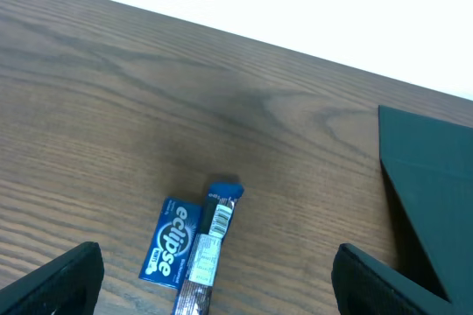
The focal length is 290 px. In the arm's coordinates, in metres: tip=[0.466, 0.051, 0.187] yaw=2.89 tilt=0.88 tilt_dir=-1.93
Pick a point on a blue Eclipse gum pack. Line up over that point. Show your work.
Blue Eclipse gum pack: pixel (164, 267)
Going straight down, the gripper lands at: (189, 273)
Offset right in the image ≈ -0.022 m
Offset up in the image ≈ 0.005 m
Image right, in the arm's axes = (cos(yaw), sin(yaw)) = (cos(2.89), sin(2.89)) = (-0.969, 0.249)
Image up, in the arm's axes = (-sin(yaw), cos(yaw)) = (-0.249, -0.969)
Move = offset right × image right + offset up × image up = -0.022 × (-0.969, 0.249) + 0.005 × (-0.249, -0.969) = (0.020, -0.010) m
Target = tip + move = (0.466, 0.051) + (0.020, -0.010) = (0.486, 0.041) m
Distance to move = √(0.020² + (-0.010)²) = 0.022 m
Already lined up (within 0.02 m)? 0.022 ≥ 0.02, so no
